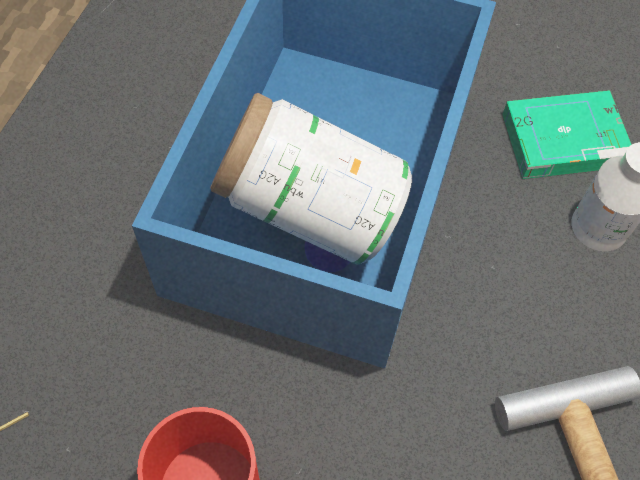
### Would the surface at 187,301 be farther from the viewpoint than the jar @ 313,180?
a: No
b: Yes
b

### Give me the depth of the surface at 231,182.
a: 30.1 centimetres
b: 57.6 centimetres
b

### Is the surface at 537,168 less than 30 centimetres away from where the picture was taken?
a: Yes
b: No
b

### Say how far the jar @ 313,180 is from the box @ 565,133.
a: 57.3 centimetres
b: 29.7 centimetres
b

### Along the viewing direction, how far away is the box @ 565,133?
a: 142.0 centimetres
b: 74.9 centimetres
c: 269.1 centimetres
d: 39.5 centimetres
b

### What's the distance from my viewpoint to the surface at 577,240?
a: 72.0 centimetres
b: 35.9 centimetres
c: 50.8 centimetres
a

